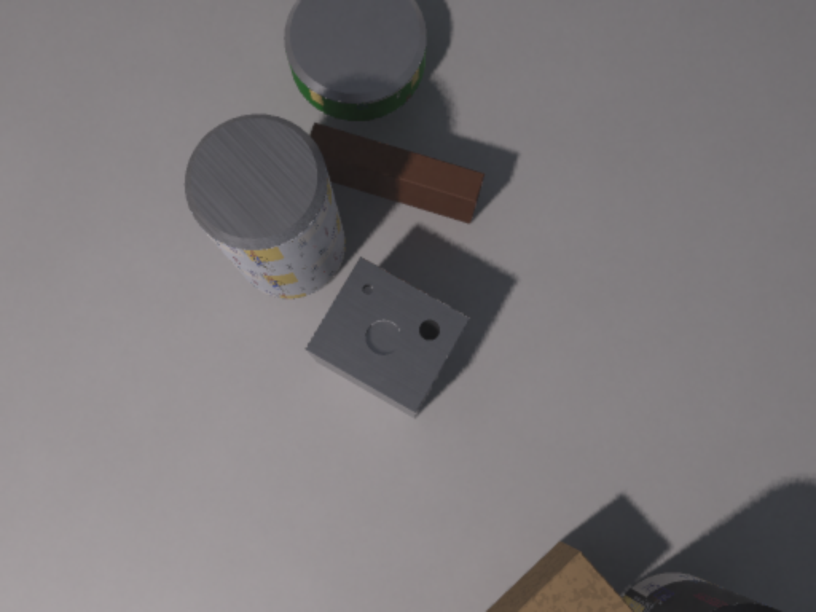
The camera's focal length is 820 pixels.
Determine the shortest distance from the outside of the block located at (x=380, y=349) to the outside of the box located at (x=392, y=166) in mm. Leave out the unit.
52

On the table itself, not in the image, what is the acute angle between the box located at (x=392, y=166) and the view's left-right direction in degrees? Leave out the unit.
18

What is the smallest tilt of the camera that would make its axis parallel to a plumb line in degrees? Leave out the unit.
11

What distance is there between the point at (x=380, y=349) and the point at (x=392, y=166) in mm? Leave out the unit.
105

